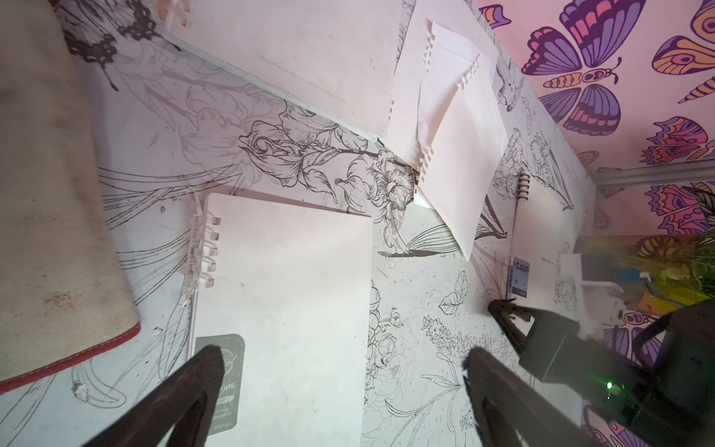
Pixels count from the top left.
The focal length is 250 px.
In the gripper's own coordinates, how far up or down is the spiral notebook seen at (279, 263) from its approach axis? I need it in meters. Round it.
Shift 0.03 m down.

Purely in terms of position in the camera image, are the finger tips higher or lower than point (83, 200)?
The finger tips are lower in the camera image.

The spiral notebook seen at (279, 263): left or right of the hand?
I'd say left.

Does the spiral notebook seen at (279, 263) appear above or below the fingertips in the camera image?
The spiral notebook seen at (279, 263) appears above the fingertips in the camera image.

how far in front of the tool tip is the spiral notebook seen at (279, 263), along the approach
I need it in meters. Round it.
Roughly 0.10 m ahead of the tips.

